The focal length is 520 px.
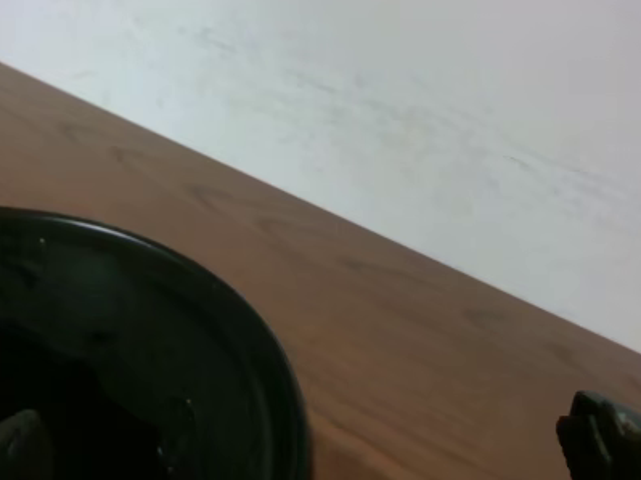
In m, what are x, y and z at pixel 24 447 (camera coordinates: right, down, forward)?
(-0.050, 0.035, 0.084)

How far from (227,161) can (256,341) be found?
1.193ft

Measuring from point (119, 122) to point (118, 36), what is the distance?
112mm

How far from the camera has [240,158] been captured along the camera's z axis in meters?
0.669

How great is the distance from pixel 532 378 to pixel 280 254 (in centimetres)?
25.7

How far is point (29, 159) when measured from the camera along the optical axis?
0.528 meters

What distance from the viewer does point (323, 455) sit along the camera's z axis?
318 mm

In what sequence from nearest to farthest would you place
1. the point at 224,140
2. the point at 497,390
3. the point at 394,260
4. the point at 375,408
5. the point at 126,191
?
the point at 375,408 → the point at 497,390 → the point at 126,191 → the point at 394,260 → the point at 224,140

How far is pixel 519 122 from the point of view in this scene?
1.784 feet

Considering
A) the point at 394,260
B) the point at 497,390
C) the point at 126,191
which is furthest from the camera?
the point at 394,260

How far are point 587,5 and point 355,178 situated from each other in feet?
0.920

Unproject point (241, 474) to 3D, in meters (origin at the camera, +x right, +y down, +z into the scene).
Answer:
(-0.044, 0.130, 0.282)

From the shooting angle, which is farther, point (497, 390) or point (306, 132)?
point (306, 132)

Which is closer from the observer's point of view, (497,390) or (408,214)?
(497,390)

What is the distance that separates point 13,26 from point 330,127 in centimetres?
50.3

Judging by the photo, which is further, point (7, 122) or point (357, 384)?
point (7, 122)

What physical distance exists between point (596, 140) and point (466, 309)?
0.682 ft

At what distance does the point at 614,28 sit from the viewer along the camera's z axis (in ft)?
1.618

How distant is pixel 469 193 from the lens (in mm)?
582

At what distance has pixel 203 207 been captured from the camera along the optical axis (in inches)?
21.84

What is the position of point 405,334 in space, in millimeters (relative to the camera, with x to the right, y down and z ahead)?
(75, 84, 465)

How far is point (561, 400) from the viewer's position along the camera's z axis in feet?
1.482

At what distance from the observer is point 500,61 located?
0.533 m
